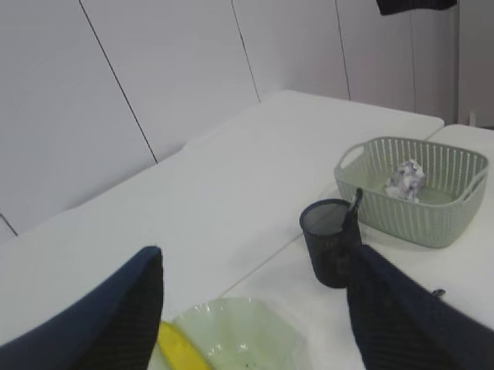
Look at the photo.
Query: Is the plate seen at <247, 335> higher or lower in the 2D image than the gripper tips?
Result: Lower
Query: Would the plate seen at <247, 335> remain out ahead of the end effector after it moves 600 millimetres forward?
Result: No
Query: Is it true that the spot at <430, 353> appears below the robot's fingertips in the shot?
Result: Yes
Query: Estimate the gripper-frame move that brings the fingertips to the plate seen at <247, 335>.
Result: Left: 5 millimetres; down: 321 millimetres; forward: 305 millimetres
